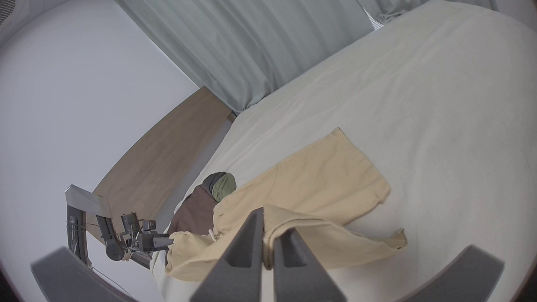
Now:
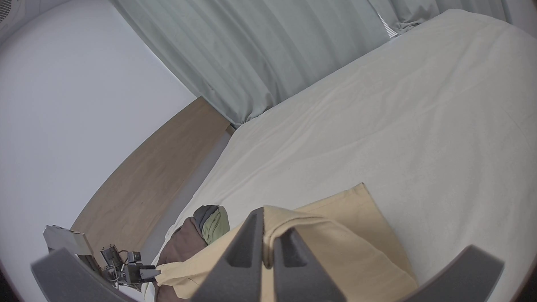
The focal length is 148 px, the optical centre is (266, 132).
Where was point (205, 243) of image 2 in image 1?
[215, 201]
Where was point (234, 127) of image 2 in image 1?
[235, 114]
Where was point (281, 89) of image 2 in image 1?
[278, 77]
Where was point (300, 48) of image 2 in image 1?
[293, 39]
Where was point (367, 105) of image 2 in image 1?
[346, 80]
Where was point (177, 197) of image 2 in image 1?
[184, 176]
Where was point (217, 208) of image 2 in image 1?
[225, 173]
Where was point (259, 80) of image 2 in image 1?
[257, 69]
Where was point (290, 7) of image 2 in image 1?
[284, 3]
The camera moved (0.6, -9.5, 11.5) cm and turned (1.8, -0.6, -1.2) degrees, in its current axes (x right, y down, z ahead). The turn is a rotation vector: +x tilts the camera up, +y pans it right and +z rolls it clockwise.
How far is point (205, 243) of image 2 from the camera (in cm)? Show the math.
In image 1: (215, 201)
Lens distortion: too large to triangulate
Depth by eye ≈ 40.1 cm
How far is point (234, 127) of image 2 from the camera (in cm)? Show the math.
In image 1: (235, 114)
Lens distortion: small
Corrected for the turn = (235, 114) rotated by (-1.8, 0.6, 1.2) degrees = (237, 118)
Disparity in y = 118 − 127 = -9 px, too small to triangulate
Depth by eye ≈ 143.9 cm
